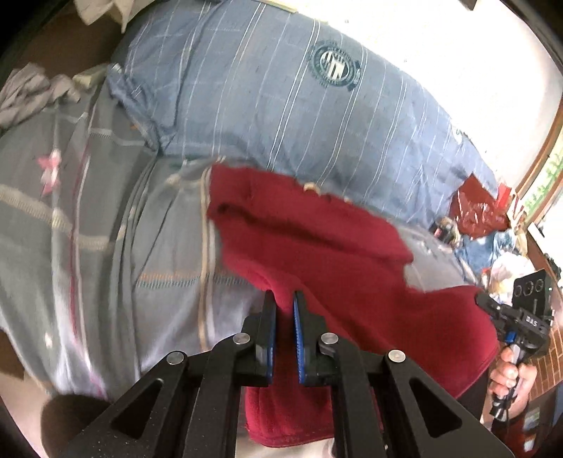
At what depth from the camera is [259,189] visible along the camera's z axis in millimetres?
373

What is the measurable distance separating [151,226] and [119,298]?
0.381ft

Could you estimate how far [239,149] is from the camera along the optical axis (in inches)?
19.45

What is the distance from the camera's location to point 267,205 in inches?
13.66

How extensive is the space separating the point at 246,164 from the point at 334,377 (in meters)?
0.520

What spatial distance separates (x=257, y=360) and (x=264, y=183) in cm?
35.1

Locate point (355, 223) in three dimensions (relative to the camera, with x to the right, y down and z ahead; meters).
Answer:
(0.142, -0.025, 0.406)

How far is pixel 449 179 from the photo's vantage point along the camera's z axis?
0.667 m

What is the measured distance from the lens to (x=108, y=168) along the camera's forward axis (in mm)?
248

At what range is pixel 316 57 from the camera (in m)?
0.417

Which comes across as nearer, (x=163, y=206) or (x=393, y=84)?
(x=163, y=206)

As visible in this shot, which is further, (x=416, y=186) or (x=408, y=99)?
(x=416, y=186)

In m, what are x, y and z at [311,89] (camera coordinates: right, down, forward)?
(0.074, -0.367, 0.459)

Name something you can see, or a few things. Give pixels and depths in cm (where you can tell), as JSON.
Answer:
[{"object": "red cloth", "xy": [317, 240], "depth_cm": 34.1}, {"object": "grey bedsheet", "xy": [88, 218]}, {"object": "blue striped shirt", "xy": [282, 106], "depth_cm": 46.5}]

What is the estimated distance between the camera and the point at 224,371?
0.202 feet

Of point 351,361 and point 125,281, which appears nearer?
point 351,361

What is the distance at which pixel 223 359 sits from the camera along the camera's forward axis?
6.8 cm

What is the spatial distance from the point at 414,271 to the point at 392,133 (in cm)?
39.6
